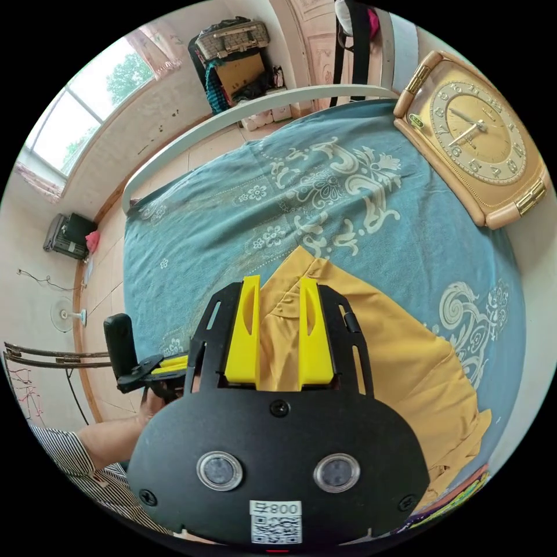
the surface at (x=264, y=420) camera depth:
4.0 centimeters
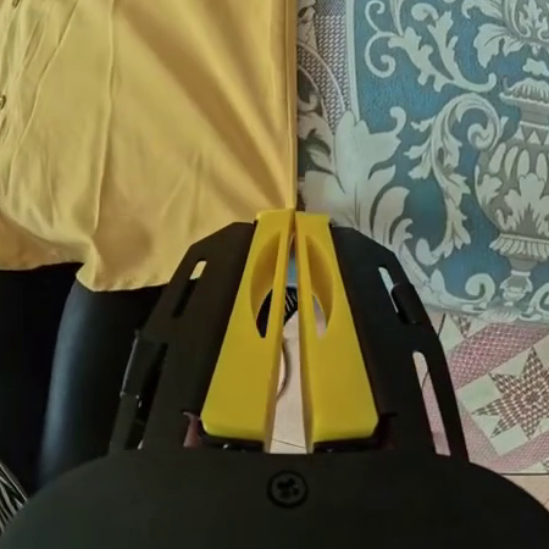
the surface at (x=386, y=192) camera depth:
19.7 centimeters
